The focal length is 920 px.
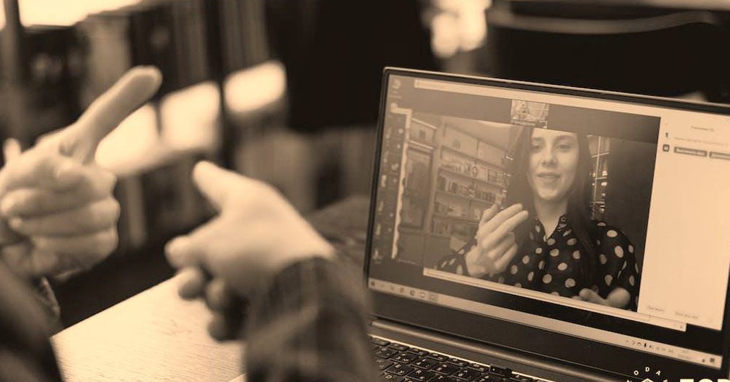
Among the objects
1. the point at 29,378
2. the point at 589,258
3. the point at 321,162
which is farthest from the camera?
the point at 321,162

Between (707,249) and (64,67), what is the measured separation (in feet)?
7.45

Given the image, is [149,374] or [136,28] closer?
[149,374]

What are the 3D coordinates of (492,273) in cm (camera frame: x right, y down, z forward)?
(15, 10, 109)

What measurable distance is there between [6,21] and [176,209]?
977 millimetres

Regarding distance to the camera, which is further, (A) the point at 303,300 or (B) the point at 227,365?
(B) the point at 227,365

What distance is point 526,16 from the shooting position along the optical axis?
2.51 metres

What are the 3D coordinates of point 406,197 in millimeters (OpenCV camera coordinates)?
(51, 8, 1152)

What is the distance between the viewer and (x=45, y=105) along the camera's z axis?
275cm

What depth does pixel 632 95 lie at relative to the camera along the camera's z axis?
102cm

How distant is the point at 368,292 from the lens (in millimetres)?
1184

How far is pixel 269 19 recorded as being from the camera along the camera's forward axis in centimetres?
346

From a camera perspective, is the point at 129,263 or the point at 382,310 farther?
the point at 129,263

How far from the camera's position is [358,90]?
2947 millimetres

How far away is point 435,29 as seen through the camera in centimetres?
480

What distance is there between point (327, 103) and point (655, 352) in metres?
2.08

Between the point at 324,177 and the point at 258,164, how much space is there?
1.16 feet

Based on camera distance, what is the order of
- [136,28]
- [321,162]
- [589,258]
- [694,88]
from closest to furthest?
[589,258] → [694,88] → [136,28] → [321,162]

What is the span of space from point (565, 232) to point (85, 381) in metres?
0.58

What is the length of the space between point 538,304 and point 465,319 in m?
0.10

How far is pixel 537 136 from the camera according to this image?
41.9 inches

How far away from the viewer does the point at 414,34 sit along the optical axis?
9.59 feet

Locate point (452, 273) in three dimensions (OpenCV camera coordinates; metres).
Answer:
(0.11, 0.10, 1.12)
